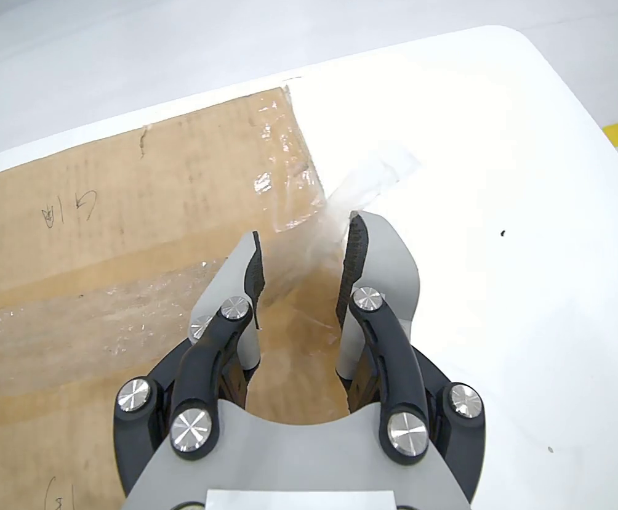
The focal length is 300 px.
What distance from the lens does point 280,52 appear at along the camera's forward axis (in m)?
1.268

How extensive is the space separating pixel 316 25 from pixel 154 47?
0.809 m

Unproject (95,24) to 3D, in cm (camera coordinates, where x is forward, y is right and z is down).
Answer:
(140.5, -117.3, -124.2)

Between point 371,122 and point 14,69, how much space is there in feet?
6.757

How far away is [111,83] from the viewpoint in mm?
1263

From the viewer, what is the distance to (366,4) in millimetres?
1351

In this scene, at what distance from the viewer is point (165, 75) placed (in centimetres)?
125.9

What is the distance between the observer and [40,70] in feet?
4.344

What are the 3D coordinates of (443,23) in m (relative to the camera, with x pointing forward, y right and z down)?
(1.294, 0.672, -1.161)

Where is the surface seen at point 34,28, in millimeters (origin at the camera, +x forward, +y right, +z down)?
(1437, -1592, -1285)

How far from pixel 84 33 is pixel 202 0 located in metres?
0.652

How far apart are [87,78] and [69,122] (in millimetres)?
268

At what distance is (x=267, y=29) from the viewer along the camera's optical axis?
1320 mm

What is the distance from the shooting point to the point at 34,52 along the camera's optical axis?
1374mm

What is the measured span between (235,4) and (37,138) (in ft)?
3.807

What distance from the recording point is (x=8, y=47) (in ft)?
4.607

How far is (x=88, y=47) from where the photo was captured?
134.9cm
